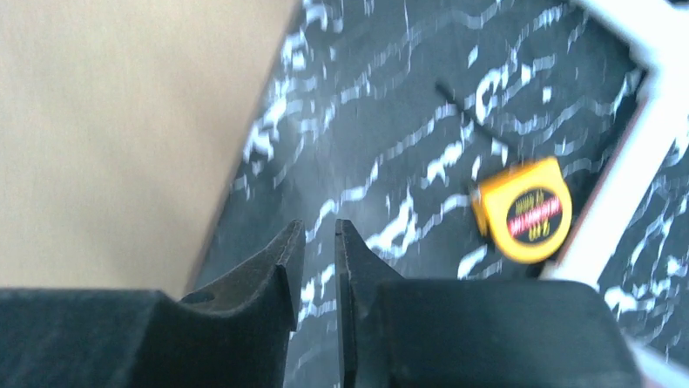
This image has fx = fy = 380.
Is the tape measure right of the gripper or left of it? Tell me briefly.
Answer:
My answer: right.
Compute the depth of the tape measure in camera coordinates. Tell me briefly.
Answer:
Maybe 231 millimetres.
